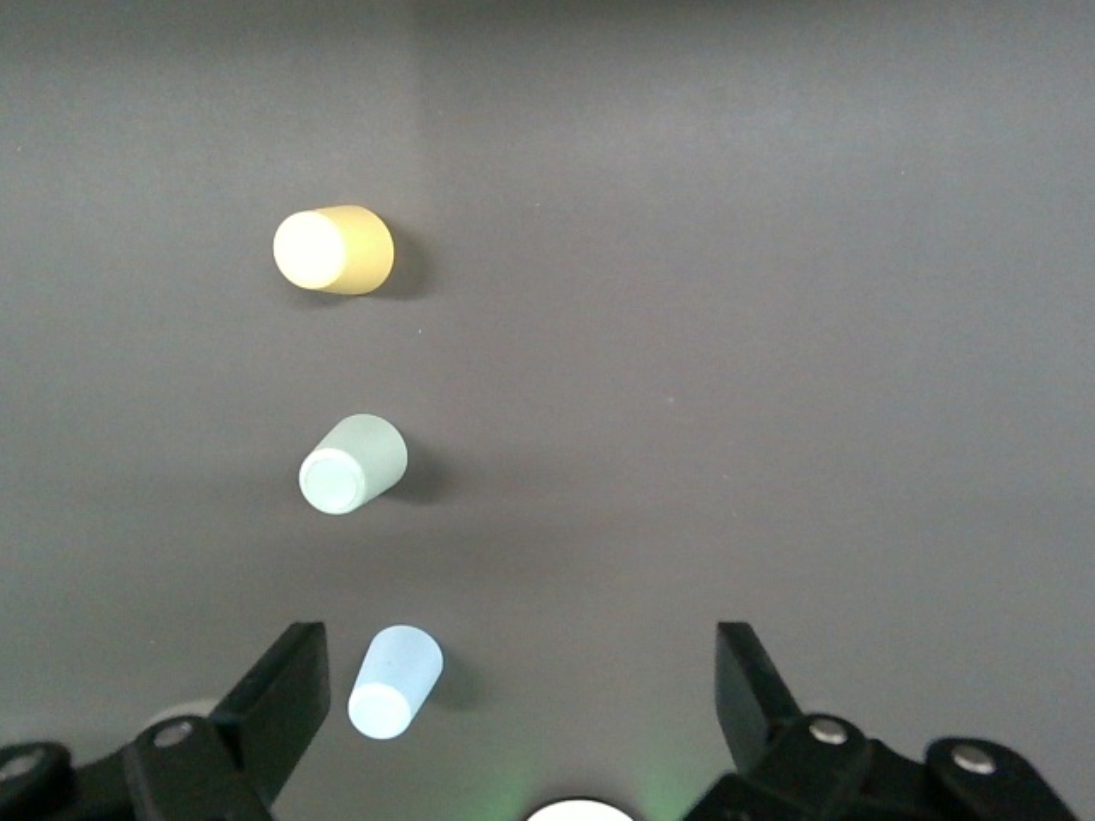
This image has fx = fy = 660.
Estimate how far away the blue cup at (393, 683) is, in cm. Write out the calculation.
True size ≈ 10.5 cm
Endpoints: (367, 735), (420, 630)
Apparent size = √((420 − 367)² + (735 − 630)²) = 118 px
Depth = focal length × true size ÷ apparent size = 660 × 10.5 ÷ 118 = 58.7 cm
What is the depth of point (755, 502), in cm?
60.4
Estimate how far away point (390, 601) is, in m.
0.652
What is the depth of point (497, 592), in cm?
64.3
